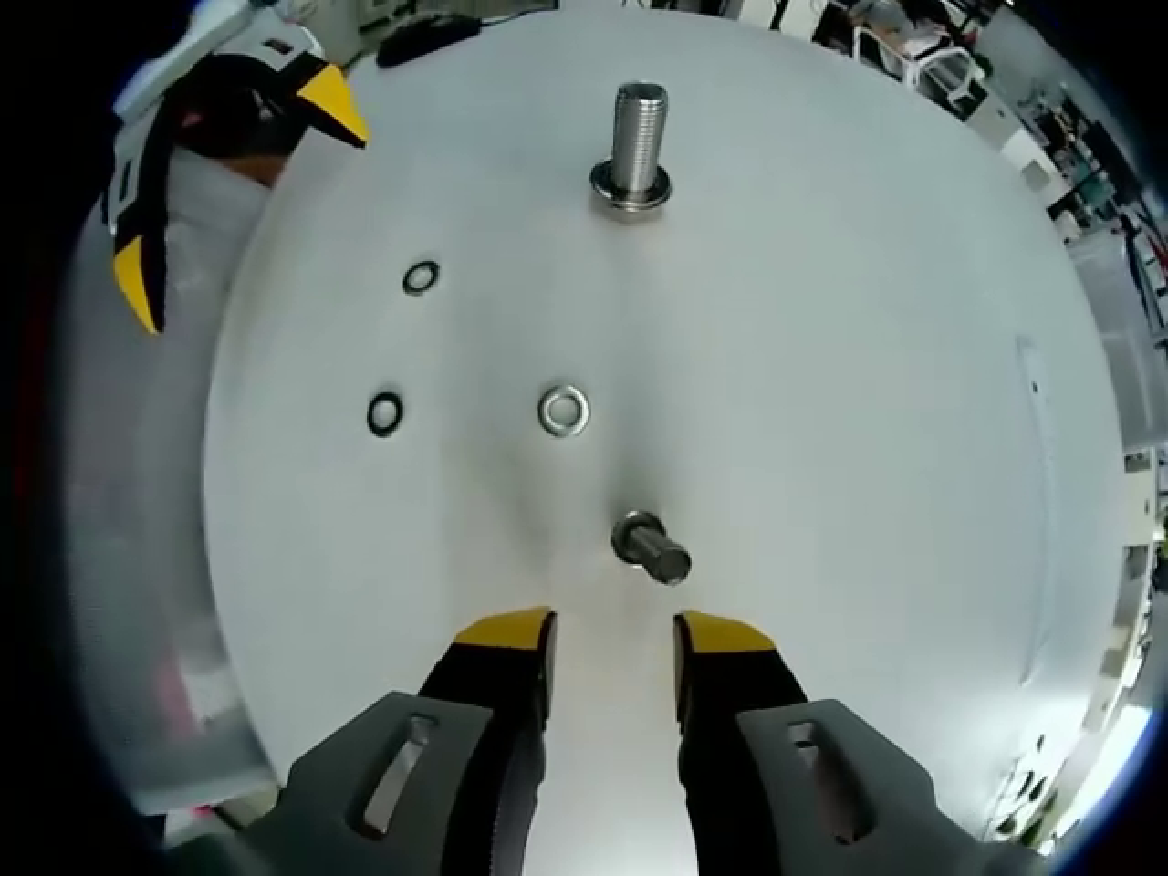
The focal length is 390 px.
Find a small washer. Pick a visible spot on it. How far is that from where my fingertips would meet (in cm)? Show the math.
Where the fingertips would meet: pixel (608, 621), depth ≈ 12.5 cm
Small washer: pixel (566, 411), depth ≈ 14.2 cm
Forward = object depth − fingertip depth = 14.2 − 12.5 = 1.7 cm
Right of the fingertips ≈ -1.5 cm
Down from the fingertips ≈ -7.4 cm
Total distance = √(forward² + right² + down²) = √(1.7² + (-1.5)² + (-7.4)²) = 7.7 cm
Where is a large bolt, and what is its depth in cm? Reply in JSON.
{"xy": [630, 181], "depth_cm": 13.3}
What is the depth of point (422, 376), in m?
0.14
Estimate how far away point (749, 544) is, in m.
0.14
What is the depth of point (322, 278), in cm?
15.2
